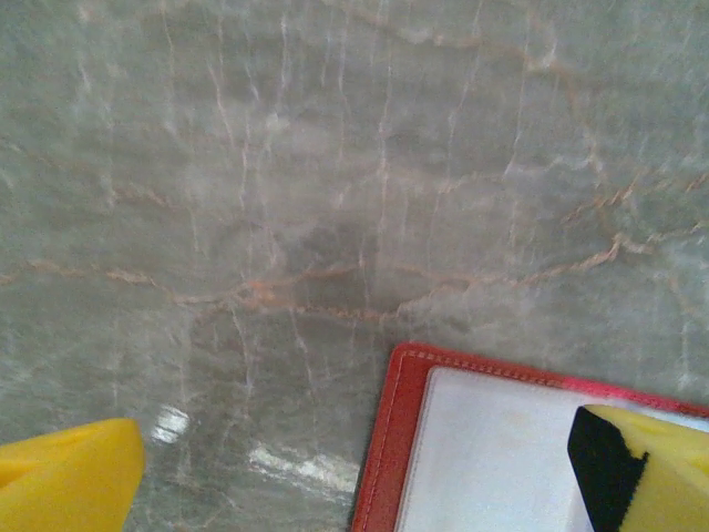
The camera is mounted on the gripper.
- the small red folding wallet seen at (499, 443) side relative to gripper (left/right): Right.
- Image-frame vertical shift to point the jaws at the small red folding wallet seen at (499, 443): Down.
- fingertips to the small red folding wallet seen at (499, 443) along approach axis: 1.5 inches.
